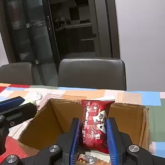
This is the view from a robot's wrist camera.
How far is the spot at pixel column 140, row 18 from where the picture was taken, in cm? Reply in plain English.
The spot at pixel column 140, row 18 sits 105.6 cm from the camera.

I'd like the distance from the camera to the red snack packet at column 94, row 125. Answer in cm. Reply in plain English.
The red snack packet at column 94, row 125 lies at roughly 11.6 cm from the camera.

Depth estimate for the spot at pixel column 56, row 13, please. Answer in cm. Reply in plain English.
The estimated depth of the spot at pixel column 56, row 13 from the camera is 361.5 cm.

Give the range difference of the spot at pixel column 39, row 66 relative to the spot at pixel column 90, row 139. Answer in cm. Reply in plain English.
The depth of the spot at pixel column 39, row 66 exceeds that of the spot at pixel column 90, row 139 by 176.8 cm.

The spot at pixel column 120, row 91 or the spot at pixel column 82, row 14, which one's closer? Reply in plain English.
Of the spot at pixel column 82, row 14 and the spot at pixel column 120, row 91, the shallower in depth is the spot at pixel column 120, row 91.

